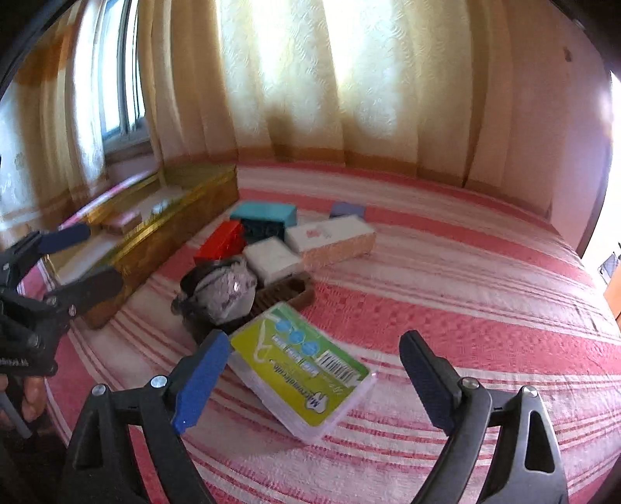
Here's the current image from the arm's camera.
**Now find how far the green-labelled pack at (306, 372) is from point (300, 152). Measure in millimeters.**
I get 474 mm.

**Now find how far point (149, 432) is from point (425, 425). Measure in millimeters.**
I get 136 mm.

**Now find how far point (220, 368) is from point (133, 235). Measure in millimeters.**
I get 169 mm.

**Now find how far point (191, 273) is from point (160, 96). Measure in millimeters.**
I get 636 mm.

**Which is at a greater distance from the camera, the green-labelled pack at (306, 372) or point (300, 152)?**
That would be point (300, 152).

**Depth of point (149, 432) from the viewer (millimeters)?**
It's roughly 42 mm from the lens.

